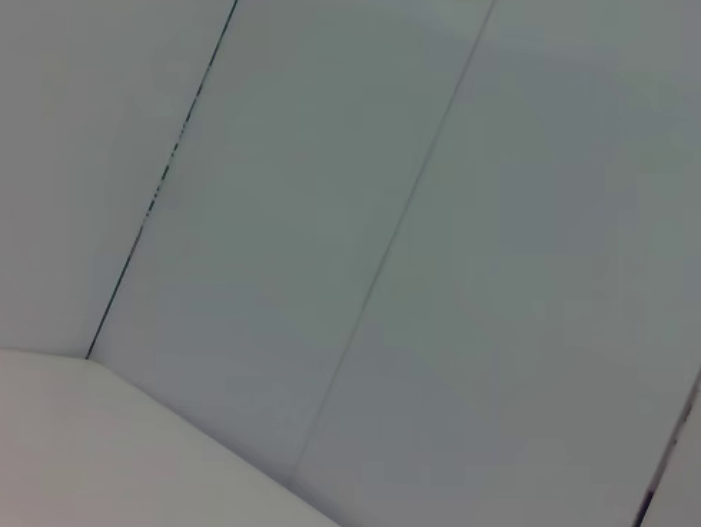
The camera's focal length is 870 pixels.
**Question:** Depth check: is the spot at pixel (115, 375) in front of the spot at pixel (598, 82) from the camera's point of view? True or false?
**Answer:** False.

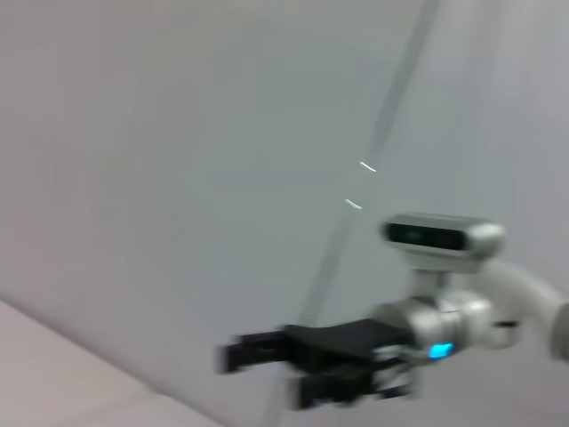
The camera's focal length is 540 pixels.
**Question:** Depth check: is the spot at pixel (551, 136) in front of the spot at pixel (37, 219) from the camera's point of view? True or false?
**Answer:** True.

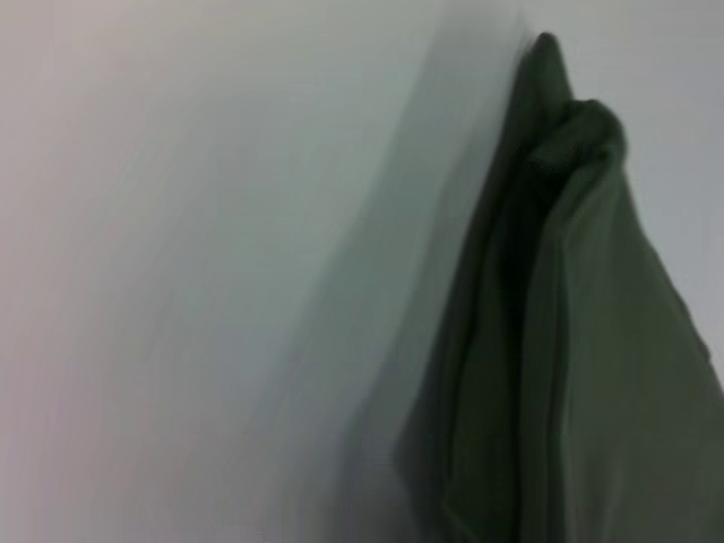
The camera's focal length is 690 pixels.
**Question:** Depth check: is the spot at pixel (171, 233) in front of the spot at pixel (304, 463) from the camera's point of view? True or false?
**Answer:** True.

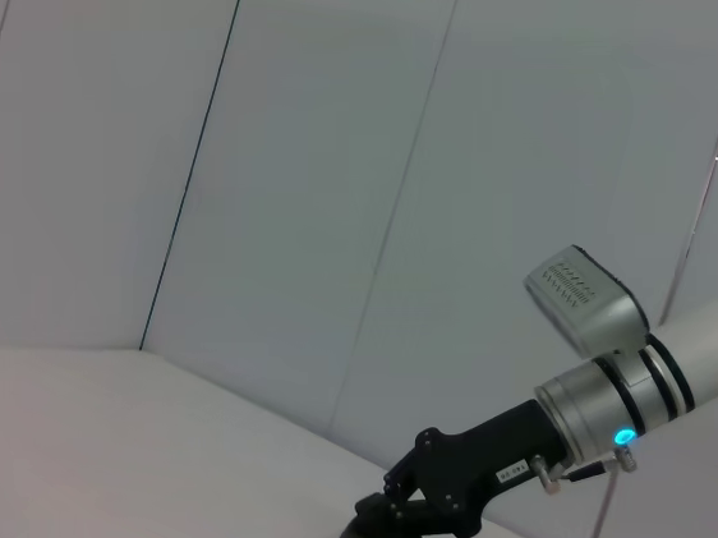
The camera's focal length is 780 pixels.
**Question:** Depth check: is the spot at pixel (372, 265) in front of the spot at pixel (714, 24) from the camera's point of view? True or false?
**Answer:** False.

